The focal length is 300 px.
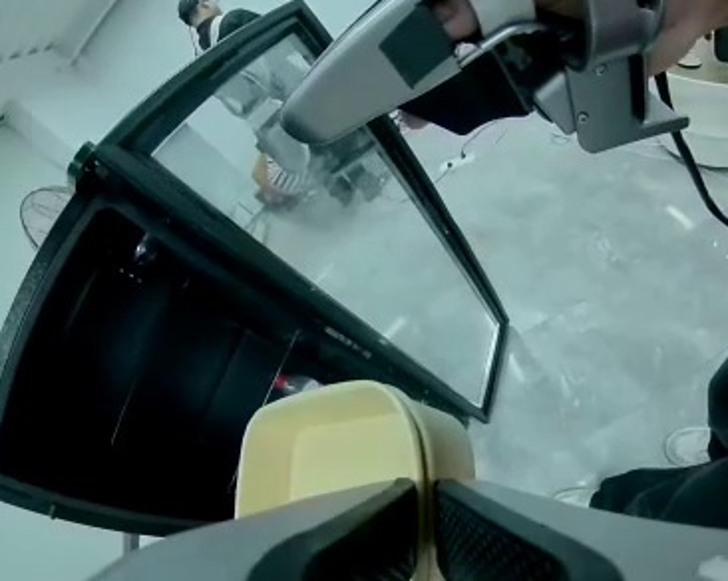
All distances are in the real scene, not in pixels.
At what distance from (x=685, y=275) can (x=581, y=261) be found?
0.362 meters

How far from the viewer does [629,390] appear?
60.3cm

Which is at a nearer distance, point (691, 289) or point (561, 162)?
point (691, 289)

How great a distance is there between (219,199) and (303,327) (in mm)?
222

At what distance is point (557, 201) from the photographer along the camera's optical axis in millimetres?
1119

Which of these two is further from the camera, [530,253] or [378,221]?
[530,253]

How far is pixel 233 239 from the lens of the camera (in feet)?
1.142

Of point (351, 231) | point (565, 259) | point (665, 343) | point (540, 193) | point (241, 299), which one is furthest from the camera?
point (540, 193)

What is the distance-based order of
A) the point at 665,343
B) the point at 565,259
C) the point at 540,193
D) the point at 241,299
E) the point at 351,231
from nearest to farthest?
the point at 241,299
the point at 351,231
the point at 665,343
the point at 565,259
the point at 540,193

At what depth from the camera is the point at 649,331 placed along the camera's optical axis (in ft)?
2.116

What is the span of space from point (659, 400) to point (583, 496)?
34.1cm

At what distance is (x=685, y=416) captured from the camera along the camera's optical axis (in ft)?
1.526

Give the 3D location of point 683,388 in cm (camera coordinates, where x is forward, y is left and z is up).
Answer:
(50.3, -85.2, -23.8)

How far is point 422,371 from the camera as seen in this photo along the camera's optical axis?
23.54 inches

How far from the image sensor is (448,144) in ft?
6.268

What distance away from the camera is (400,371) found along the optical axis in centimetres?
56.5

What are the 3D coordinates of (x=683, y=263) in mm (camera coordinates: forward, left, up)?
(659, -1024, 134)

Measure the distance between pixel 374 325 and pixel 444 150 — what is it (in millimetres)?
1769

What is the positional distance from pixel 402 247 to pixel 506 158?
127.7 cm

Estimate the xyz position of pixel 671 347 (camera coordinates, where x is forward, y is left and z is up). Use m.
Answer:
(0.578, -0.870, -0.132)

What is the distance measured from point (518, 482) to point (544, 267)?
764 mm

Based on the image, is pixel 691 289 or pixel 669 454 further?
pixel 691 289

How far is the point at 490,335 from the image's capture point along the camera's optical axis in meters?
0.915
